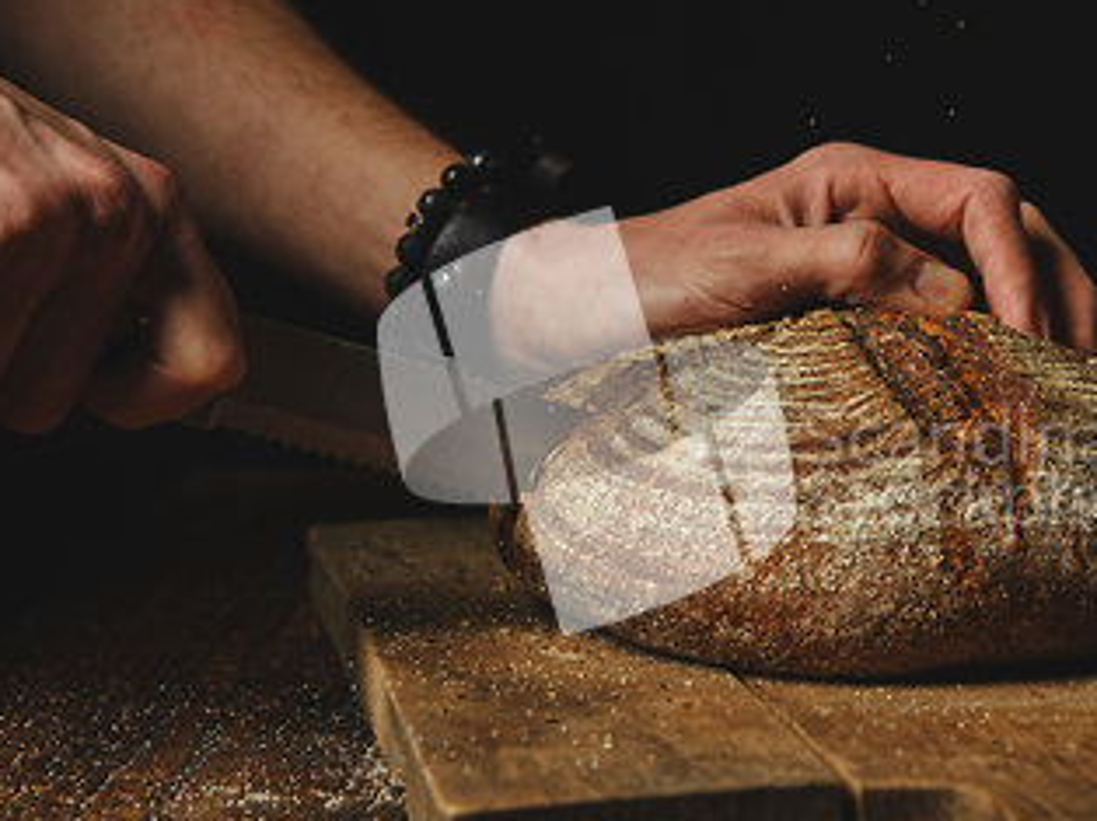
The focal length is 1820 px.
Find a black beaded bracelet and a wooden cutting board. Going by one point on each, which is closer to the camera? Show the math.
Black beaded bracelet: pixel (469, 186), depth ≈ 64.8 cm
Wooden cutting board: pixel (927, 759), depth ≈ 43.3 cm
Comparison: 43.3 < 64.8
Answer: wooden cutting board
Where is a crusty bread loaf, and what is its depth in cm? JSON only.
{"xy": [913, 504], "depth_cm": 50.5}
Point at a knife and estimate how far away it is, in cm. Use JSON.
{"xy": [354, 403], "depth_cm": 56.2}
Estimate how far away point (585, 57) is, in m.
0.852
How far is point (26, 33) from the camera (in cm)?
71.2
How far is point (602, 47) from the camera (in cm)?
85.2
